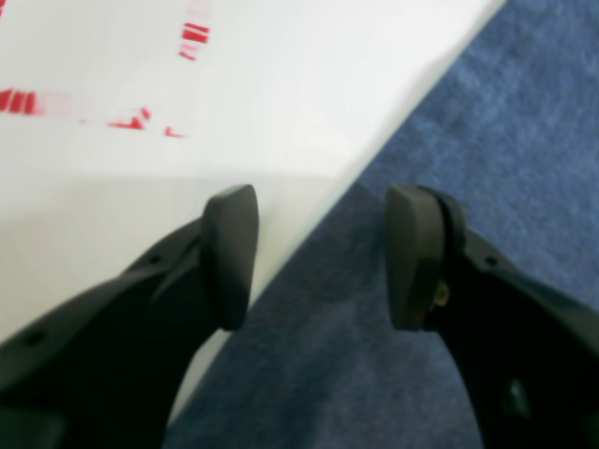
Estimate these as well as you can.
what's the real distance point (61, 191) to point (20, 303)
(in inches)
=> 1.5 inches.
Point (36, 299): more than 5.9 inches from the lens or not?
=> No.
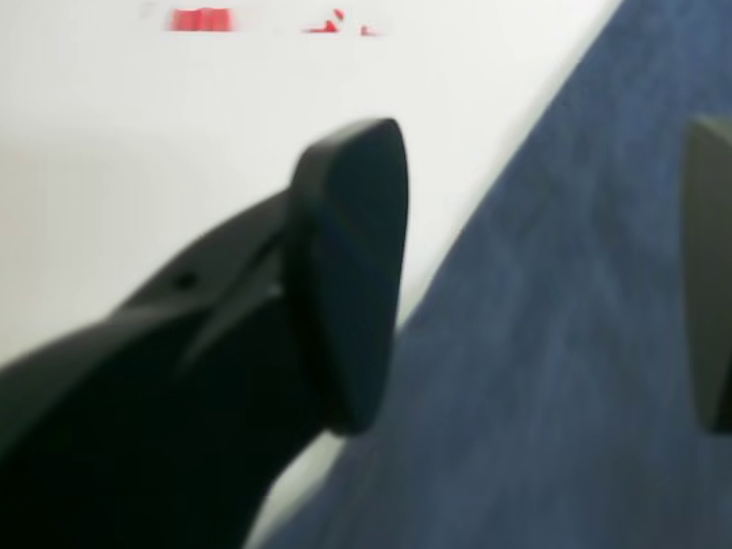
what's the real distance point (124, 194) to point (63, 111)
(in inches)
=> 1.4 inches.
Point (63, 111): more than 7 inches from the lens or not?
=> Yes.
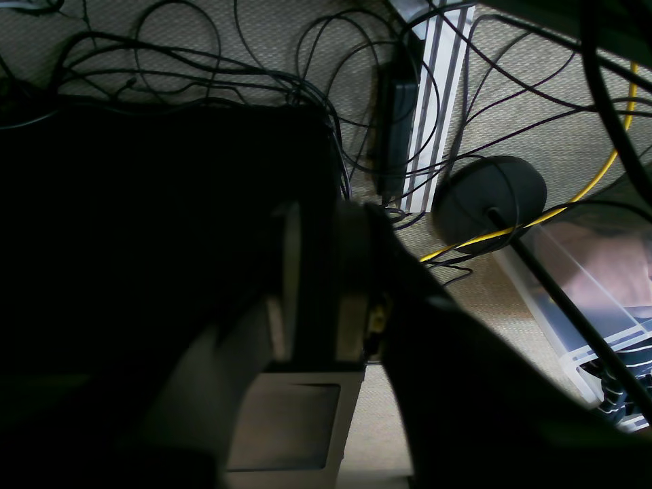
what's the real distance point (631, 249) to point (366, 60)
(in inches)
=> 24.8 inches.
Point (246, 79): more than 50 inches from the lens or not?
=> No.
